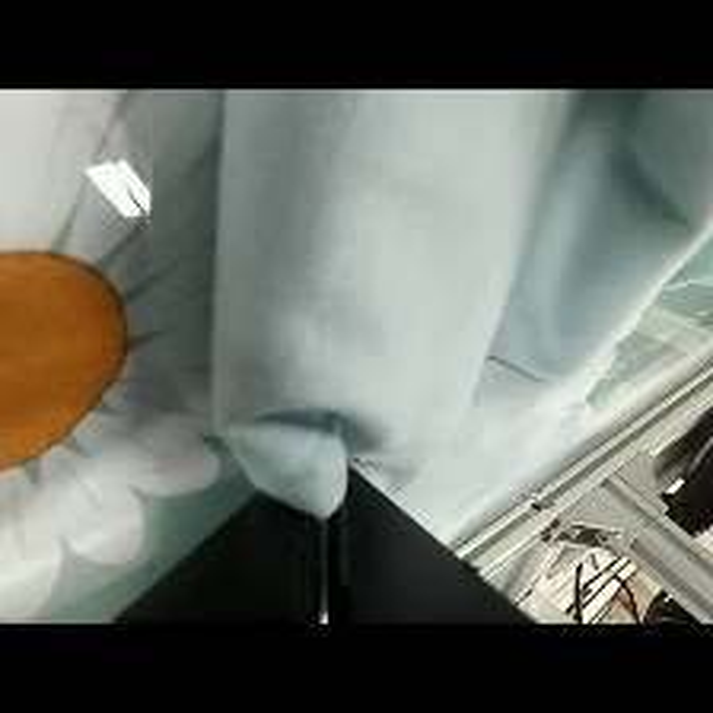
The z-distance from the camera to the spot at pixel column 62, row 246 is ten centimetres.
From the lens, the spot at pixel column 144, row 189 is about ten centimetres away.
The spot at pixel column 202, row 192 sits ten centimetres from the camera.
